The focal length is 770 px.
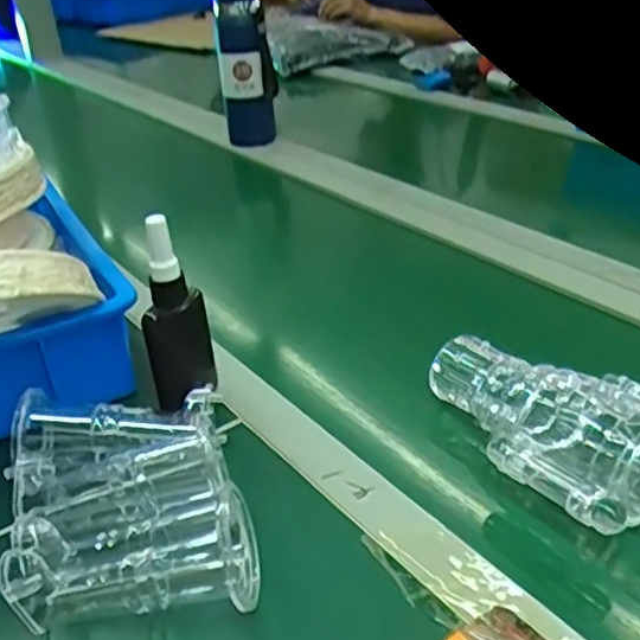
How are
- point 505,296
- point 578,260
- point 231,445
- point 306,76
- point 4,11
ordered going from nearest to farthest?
point 231,445, point 578,260, point 505,296, point 306,76, point 4,11

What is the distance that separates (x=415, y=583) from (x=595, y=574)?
121 millimetres

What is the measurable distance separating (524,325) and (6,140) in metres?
0.775

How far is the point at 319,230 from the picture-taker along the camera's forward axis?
127.5cm

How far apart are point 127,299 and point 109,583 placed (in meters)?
0.236

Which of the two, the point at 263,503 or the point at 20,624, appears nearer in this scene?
the point at 20,624

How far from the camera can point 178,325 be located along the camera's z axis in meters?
0.576

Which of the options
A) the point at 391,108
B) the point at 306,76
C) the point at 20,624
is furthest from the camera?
the point at 391,108

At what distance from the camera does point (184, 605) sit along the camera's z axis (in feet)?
1.398

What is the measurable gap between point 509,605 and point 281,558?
136 millimetres

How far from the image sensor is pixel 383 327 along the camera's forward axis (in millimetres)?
1375

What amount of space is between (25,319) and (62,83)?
1726mm

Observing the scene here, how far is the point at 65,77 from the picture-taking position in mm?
2035

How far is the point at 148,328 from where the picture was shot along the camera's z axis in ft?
1.812

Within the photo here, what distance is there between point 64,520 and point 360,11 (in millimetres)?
1578

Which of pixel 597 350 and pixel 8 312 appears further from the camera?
pixel 597 350

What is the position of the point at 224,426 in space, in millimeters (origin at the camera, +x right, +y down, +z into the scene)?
(-71, 79, 574)

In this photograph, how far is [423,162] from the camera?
2.162 meters

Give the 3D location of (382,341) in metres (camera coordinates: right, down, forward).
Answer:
(0.112, 0.040, 1.394)

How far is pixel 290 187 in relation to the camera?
122.3cm

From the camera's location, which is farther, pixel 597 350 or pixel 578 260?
pixel 597 350

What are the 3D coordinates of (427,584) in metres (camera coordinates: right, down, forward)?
(0.061, 0.151, 0.437)

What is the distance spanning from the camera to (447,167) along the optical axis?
1840mm
